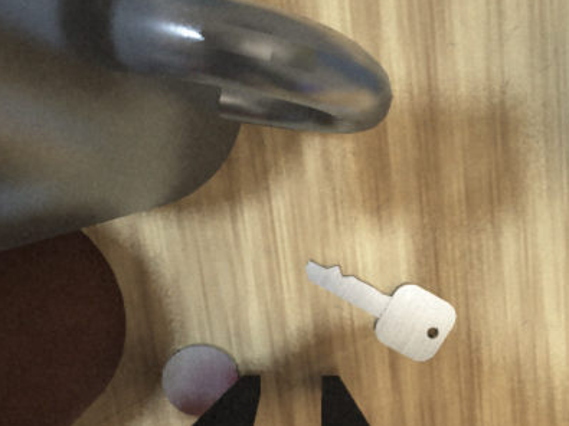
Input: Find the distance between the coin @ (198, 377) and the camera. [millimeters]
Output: Looks like 137 millimeters.
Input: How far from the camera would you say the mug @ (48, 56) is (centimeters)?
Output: The camera is 4.0 centimeters from the mug @ (48, 56).
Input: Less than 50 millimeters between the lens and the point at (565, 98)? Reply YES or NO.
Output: NO
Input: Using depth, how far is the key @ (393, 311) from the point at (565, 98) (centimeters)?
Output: I get 8.6 centimeters.
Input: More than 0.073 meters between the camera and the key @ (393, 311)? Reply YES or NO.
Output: YES
